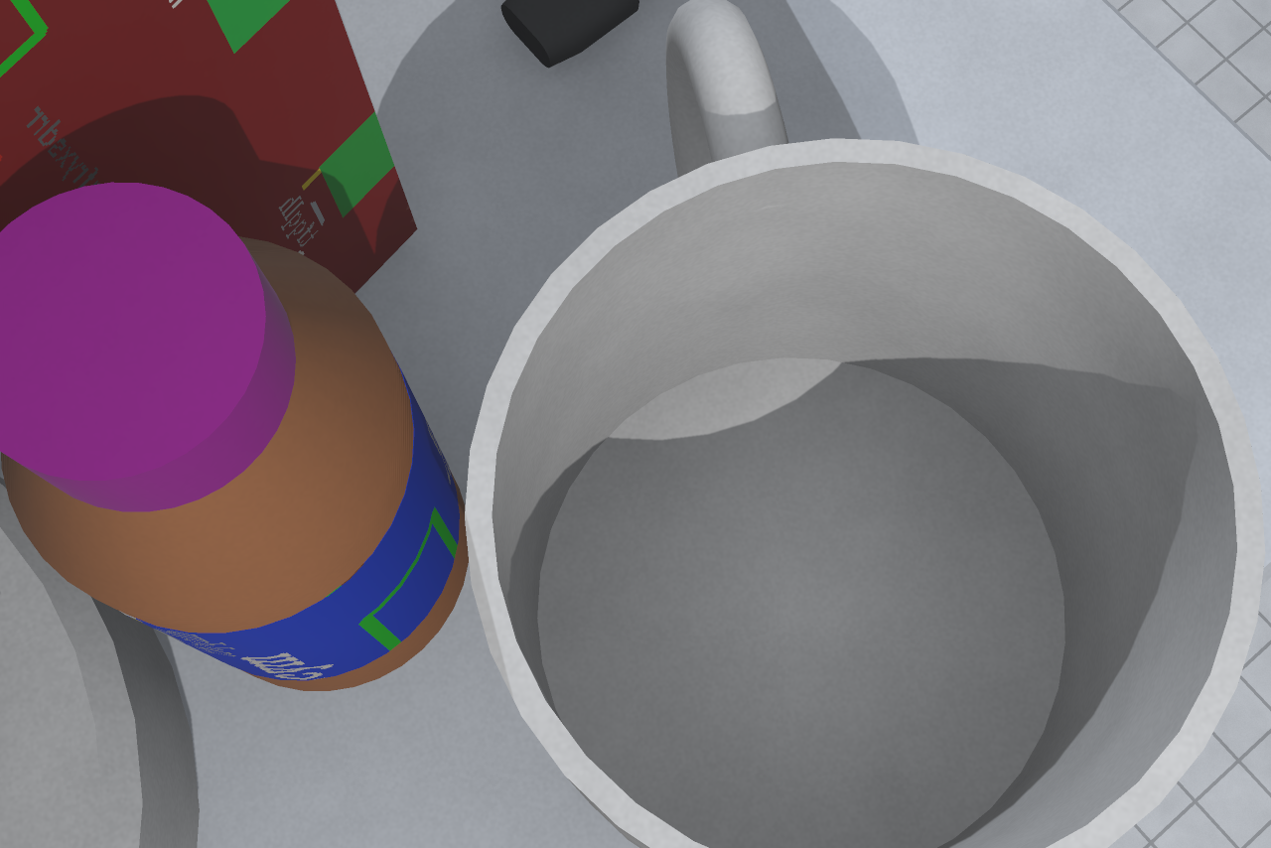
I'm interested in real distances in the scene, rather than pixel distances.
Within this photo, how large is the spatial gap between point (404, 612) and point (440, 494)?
0.018 meters

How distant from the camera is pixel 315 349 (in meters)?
0.165

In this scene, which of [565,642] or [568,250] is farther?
[568,250]

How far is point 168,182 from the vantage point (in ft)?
0.614

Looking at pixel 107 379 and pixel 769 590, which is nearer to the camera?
pixel 107 379

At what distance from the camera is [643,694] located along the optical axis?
0.771 ft

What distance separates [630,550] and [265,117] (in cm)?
8.7

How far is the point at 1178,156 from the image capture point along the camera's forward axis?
0.263 m

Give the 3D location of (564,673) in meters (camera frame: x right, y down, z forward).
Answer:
(-0.011, 0.038, 0.236)

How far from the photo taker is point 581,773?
0.161m

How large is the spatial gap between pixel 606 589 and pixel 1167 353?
96 mm

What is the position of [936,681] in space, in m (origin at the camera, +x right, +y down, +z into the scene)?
(0.046, 0.039, 0.235)

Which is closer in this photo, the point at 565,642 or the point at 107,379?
the point at 107,379

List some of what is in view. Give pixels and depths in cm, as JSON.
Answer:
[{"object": "mug", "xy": [859, 498], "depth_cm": 24.3}]

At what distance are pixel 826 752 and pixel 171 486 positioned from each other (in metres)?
0.120

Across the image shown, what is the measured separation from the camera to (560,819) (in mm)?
234

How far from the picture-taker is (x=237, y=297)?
147 millimetres

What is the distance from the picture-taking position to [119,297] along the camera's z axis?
0.483 ft
